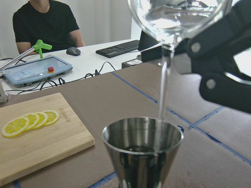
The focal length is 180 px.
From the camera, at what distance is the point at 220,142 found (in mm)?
424

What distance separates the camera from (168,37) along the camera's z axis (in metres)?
0.117

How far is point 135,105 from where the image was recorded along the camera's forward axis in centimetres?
54.1

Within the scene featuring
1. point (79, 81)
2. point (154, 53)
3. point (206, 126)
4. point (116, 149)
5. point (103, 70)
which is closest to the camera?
point (116, 149)

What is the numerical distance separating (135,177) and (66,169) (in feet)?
0.958

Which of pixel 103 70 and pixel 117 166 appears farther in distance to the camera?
pixel 103 70

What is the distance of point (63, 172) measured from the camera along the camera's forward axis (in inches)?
13.53

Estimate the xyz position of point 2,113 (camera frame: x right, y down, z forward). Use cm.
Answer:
(-31.1, 4.7, 46.1)

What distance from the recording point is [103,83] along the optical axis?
2.163ft

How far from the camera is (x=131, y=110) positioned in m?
0.521

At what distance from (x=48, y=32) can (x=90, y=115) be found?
117.6cm

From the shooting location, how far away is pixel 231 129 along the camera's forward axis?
0.466 metres

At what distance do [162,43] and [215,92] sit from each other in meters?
0.048

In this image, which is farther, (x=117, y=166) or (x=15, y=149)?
(x=15, y=149)

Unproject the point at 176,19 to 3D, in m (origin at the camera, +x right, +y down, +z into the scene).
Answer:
(0.031, -0.045, 0.110)

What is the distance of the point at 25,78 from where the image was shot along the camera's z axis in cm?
83.0

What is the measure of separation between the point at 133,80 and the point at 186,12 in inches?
22.92

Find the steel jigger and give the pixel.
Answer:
(143, 153)
